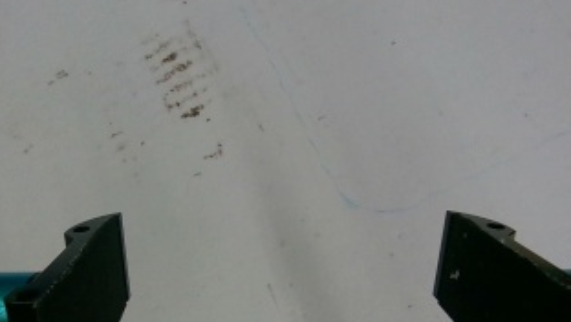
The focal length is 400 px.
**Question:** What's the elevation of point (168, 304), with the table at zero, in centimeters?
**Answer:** 0.0 cm

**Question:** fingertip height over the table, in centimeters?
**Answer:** 13.5 cm

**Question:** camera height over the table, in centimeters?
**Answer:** 24.7 cm

